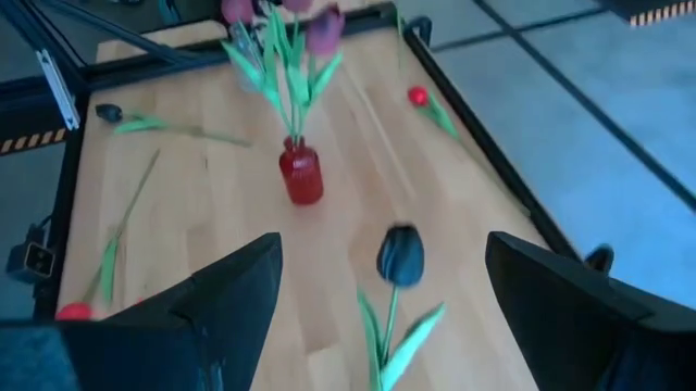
How far apart are the fingertips and the dark flower at x=402, y=254?
[A] 0.293m
[B] 0.141m
Answer:
B
Which side would I find the vase at x=298, y=162 on relative to my fingers, left or right?
[A] left
[B] right
Answer:
A
Along the gripper's forward direction, how far do the fingertips have left to the vase at x=298, y=162?
[A] 0.386m
[B] 0.211m
Answer:
A
